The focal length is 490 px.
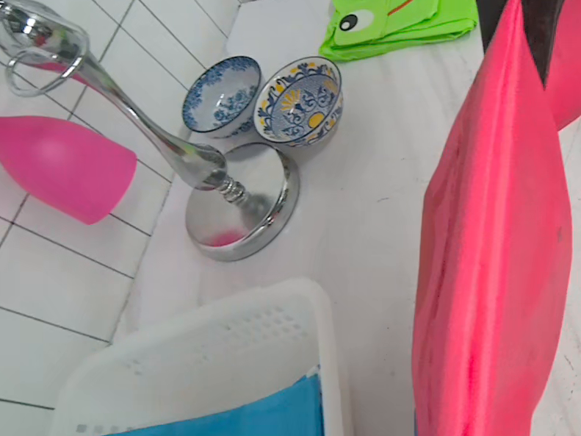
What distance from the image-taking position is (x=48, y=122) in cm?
55.1

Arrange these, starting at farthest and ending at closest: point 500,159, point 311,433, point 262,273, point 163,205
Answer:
point 163,205
point 262,273
point 311,433
point 500,159

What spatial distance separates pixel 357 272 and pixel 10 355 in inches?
14.33

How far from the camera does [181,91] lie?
791mm

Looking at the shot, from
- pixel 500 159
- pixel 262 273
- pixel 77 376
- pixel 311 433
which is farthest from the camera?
pixel 262 273

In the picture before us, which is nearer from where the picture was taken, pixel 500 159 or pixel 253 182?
pixel 500 159

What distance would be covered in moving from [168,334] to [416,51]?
1.349ft

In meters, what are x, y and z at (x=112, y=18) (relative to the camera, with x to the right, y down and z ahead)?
(-0.215, -0.241, 0.715)

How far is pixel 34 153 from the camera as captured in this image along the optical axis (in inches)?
21.27

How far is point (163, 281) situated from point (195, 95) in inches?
9.24

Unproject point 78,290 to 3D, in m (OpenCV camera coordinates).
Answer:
(-0.229, 0.076, 0.669)

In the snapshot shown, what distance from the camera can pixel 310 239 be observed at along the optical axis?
22.14 inches

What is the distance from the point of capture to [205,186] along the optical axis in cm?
58.6

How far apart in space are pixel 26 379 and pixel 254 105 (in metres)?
0.363

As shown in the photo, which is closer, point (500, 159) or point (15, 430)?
point (500, 159)

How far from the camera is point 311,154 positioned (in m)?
0.617

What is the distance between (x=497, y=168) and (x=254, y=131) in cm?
60.6

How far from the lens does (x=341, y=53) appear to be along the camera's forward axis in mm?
659

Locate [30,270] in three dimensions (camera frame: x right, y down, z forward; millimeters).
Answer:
(-262, 51, 633)

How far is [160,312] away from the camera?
2.065 feet

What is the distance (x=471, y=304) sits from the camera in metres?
0.076

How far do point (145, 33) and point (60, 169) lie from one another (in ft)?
0.942

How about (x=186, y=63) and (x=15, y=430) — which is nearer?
(x=15, y=430)
